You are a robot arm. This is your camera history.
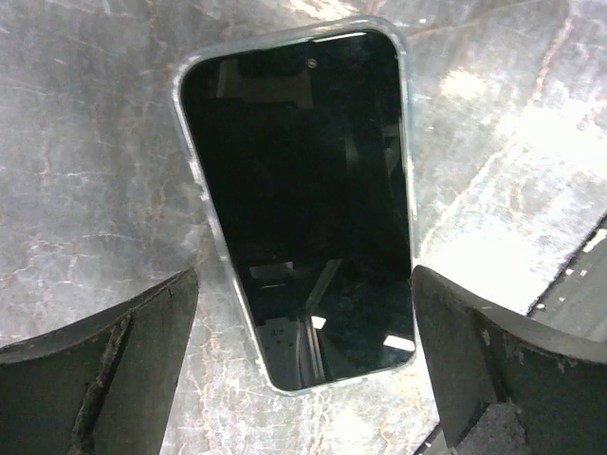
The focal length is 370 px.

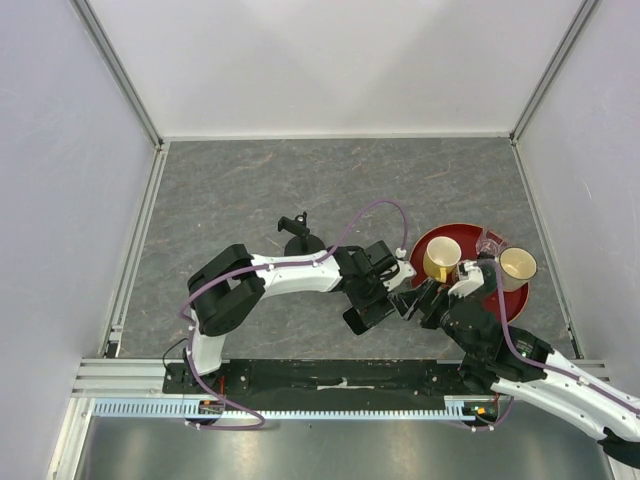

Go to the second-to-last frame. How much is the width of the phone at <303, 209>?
Around 74 mm across.
